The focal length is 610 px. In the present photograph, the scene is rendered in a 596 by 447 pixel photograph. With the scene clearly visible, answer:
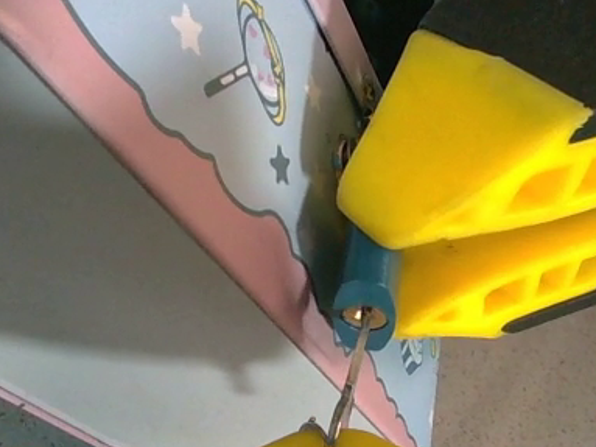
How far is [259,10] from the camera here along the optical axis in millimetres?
106

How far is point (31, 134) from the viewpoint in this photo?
78 mm

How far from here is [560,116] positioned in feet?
0.30

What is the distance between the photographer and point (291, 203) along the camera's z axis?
11.1 centimetres

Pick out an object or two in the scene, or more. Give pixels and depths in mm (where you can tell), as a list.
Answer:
- padlock (368, 302): 102 mm
- key (350, 374)
- cartoon-printed tin (55, 168): 82 mm

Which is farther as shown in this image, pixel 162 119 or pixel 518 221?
pixel 518 221

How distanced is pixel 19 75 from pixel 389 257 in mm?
63

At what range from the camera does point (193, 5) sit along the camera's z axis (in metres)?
0.09

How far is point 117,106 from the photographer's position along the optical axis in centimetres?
7.7

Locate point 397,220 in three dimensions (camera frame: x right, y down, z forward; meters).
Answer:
(0.016, 0.000, 0.099)

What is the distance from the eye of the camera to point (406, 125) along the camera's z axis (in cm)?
10.4

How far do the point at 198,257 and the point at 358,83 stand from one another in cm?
6.4

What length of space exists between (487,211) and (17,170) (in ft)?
0.24

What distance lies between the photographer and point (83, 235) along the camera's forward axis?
0.10 m

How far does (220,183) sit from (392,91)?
0.119 feet

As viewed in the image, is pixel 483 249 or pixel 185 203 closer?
pixel 185 203

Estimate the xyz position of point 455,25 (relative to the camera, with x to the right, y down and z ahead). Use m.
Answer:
(0.029, -0.036, 0.111)
